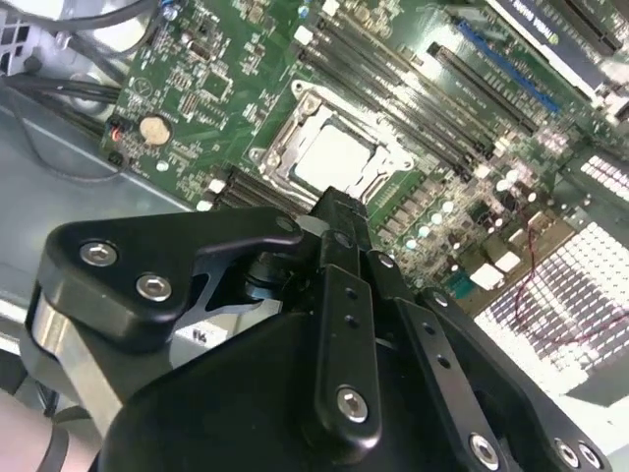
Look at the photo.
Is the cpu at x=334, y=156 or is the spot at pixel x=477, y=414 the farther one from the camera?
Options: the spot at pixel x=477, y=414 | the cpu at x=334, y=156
the cpu at x=334, y=156
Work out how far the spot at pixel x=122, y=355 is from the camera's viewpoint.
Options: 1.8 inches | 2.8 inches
2.8 inches
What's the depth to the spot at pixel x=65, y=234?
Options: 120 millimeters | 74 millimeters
74 millimeters
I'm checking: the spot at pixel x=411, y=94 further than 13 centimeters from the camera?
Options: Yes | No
Yes
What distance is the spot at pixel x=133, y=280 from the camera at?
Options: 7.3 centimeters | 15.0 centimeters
7.3 centimeters
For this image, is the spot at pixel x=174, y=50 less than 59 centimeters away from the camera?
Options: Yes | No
Yes
